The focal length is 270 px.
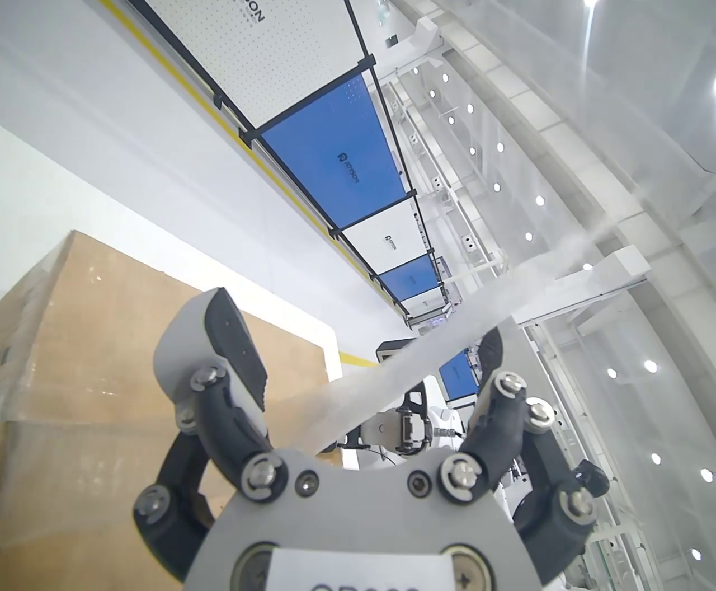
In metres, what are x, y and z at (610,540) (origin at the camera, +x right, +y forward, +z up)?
(4.691, 4.418, -4.682)

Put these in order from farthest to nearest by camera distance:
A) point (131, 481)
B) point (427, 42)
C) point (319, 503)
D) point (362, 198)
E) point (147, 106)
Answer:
point (427, 42) > point (362, 198) > point (147, 106) > point (131, 481) > point (319, 503)

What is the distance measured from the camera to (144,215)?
1.030 metres

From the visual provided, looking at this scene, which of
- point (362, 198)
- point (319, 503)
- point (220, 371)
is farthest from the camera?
point (362, 198)

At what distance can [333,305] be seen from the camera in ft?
7.985

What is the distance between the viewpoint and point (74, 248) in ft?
0.499

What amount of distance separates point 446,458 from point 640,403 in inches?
269.99

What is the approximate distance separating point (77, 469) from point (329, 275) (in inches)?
98.82

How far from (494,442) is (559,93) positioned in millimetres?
6364

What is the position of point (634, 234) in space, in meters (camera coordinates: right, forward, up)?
(4.200, 3.885, 0.944)

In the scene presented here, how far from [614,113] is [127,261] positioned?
5872 mm

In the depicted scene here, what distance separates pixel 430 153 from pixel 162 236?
699.8cm

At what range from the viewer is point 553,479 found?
2.64 inches

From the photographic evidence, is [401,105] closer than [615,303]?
No

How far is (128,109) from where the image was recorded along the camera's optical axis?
1102 mm

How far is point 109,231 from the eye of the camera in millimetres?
331

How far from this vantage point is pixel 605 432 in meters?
4.779

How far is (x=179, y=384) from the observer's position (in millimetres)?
80

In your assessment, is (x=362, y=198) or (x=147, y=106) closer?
(x=147, y=106)

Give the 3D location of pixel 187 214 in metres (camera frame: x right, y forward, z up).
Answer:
(-0.842, 1.236, 0.387)

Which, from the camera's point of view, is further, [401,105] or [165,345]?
[401,105]

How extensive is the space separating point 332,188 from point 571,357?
6.093 meters

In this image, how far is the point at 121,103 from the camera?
107.9cm
